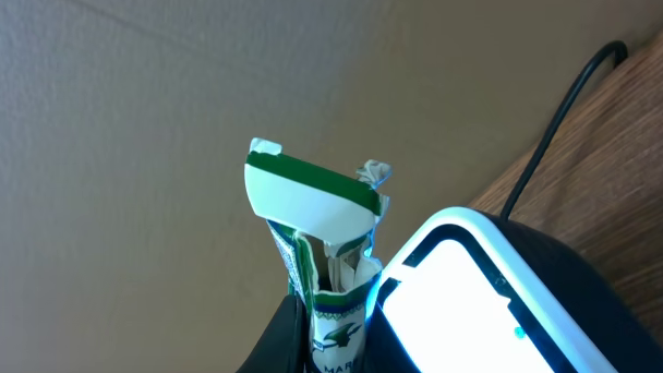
Check which of point [420, 181] and point [475, 104] is farther from the camera.
[a] point [475, 104] [b] point [420, 181]
Answer: [b]
Quick one: point [661, 49] or point [597, 311], which is farther out from the camera?
[a] point [661, 49] [b] point [597, 311]
Answer: [a]
What's the range from the camera to point [23, 21]?
[a] 4.4 cm [b] 17.5 cm [c] 35.1 cm [d] 8.8 cm
Answer: [b]
